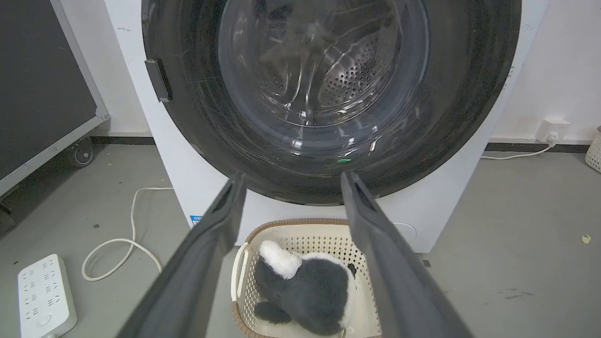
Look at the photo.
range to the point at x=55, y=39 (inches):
31
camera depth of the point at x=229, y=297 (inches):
22
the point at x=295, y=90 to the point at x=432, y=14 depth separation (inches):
4
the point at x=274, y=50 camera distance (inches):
15
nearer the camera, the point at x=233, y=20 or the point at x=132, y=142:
point at x=233, y=20
